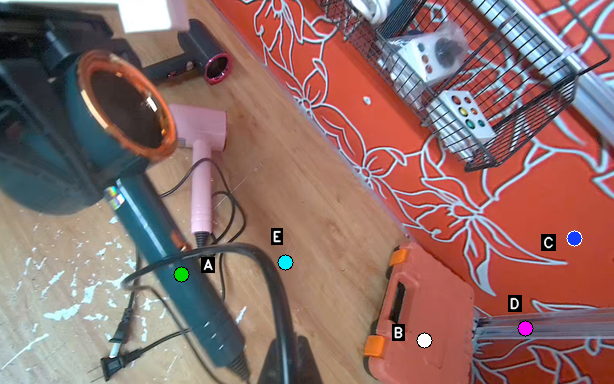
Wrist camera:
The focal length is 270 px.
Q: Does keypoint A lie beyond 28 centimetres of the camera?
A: no
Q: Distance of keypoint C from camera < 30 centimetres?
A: no
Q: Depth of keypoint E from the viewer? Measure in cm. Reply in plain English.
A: Keypoint E is at a depth of 51.2 centimetres.
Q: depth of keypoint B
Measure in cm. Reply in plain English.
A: The estimated depth of keypoint B from the camera is 50.7 centimetres.
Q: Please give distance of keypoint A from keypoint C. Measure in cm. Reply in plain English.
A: Going straight from keypoint A to keypoint C covers 66.2 centimetres.
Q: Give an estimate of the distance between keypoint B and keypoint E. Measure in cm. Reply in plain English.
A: The actual distance between keypoint B and keypoint E is close to 29.2 centimetres.
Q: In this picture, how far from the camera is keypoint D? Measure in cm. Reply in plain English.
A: Keypoint D appears at a camera distance of 60.9 centimetres.
